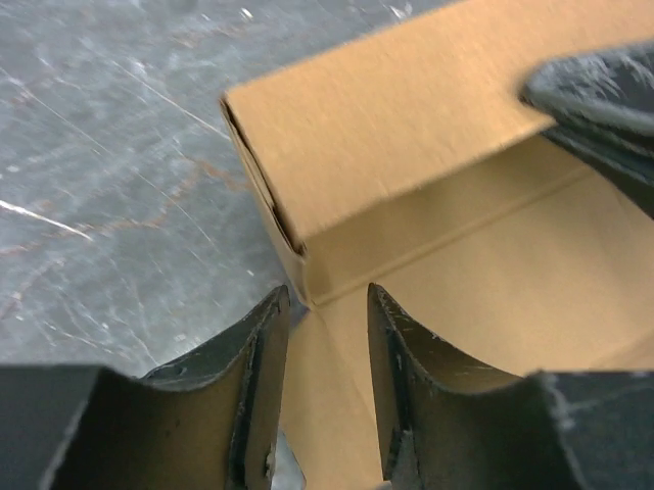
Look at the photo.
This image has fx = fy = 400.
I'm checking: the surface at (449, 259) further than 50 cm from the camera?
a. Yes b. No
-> b
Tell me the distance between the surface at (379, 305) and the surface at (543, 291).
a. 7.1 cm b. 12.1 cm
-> b
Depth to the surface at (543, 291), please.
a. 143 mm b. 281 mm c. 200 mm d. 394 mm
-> c
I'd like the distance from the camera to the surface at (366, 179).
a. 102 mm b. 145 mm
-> a
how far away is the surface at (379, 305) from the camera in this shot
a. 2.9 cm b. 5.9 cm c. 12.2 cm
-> c
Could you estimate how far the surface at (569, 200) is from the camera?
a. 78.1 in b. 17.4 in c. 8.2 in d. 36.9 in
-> c
